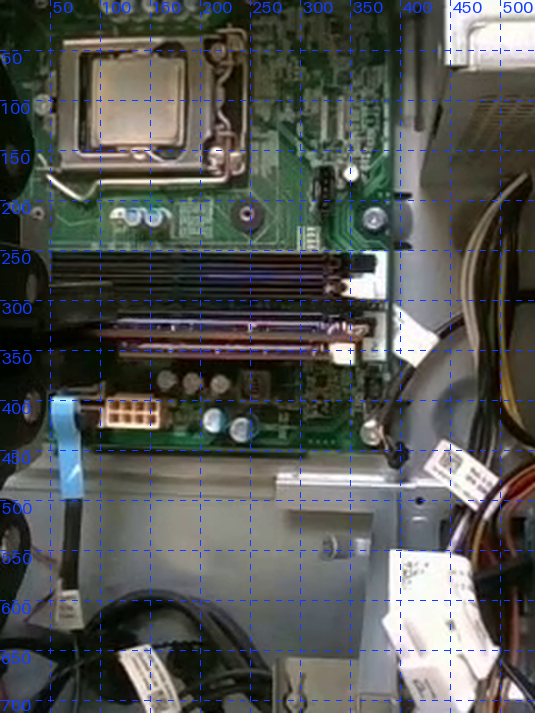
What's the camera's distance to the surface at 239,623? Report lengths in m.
0.304 meters.
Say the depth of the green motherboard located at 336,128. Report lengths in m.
0.265 meters.
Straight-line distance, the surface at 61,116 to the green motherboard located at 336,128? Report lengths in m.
0.096 meters.
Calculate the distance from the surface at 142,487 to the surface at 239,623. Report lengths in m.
0.061 meters.
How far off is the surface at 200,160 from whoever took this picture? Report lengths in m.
0.270 meters.
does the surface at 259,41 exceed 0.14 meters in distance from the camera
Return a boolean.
True
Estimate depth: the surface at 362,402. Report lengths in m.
0.273 meters.
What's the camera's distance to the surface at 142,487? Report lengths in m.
0.304 meters.
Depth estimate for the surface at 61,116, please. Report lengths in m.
0.276 meters.
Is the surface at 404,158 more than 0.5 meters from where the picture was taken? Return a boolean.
False
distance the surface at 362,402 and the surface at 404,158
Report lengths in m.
0.085 meters.
